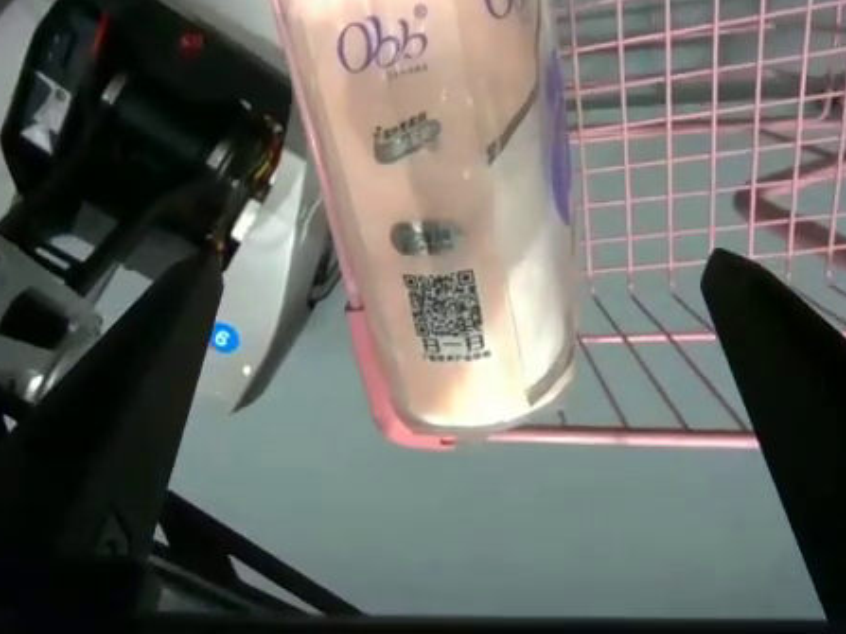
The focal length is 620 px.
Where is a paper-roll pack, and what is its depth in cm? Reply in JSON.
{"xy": [419, 31], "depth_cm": 19.1}
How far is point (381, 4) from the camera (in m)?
0.189
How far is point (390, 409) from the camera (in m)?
0.289
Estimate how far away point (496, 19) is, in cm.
19.8
